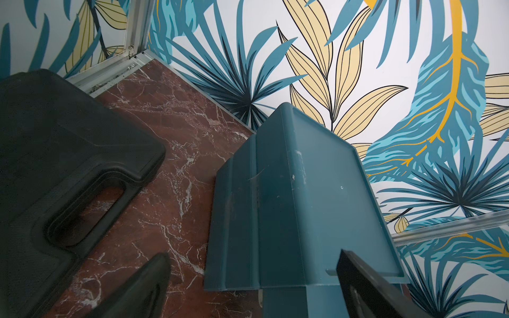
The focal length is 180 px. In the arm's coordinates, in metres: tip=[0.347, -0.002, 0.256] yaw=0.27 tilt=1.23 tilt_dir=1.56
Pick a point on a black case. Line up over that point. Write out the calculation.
Black case: pixel (71, 149)
Where the gripper would land: (146, 288)
Offset right in the picture ≈ -0.138 m
Offset up in the picture ≈ 0.122 m
Picture right, in the arm's axes = (cos(yaw), sin(yaw)) = (cos(0.27), sin(0.27)) = (0.964, 0.267)
Picture up, in the arm's axes = (-sin(yaw), cos(yaw)) = (-0.267, 0.964)
Move = offset right * picture right + offset up * picture up = -0.138 * (0.964, 0.267) + 0.122 * (-0.267, 0.964) = (-0.166, 0.081) m
Target = tip + move = (0.347, -0.002) + (-0.166, 0.081) = (0.181, 0.079) m
Distance to move = sqrt((-0.166)^2 + 0.081^2) = 0.185 m
Lined up before the move (within 0.02 m)? 0.185 >= 0.02, so no
